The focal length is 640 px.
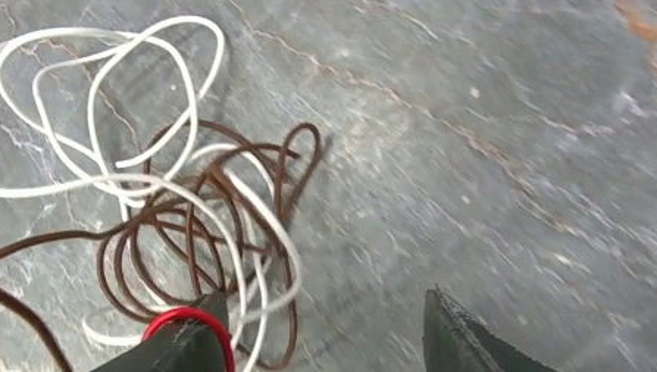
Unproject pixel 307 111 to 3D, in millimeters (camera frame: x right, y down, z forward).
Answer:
(-6, -22, 189)

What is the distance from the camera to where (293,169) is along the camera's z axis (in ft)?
0.62

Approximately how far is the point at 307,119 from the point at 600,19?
0.08m

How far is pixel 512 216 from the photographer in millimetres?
171

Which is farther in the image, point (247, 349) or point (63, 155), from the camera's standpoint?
point (63, 155)

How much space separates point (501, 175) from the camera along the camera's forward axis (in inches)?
6.81

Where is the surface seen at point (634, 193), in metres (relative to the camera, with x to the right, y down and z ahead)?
(0.079, 0.002, 0.164)

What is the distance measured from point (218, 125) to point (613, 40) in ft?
0.37

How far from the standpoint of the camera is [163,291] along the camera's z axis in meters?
0.20

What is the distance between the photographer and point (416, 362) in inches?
6.90

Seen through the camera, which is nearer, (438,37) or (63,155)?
(438,37)

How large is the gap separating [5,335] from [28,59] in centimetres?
9.4

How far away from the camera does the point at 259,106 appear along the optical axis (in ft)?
0.64

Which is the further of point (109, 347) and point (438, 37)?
point (109, 347)

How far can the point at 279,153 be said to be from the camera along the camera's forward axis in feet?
0.62

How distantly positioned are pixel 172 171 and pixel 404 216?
0.245 ft

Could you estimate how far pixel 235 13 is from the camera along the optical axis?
0.20 metres
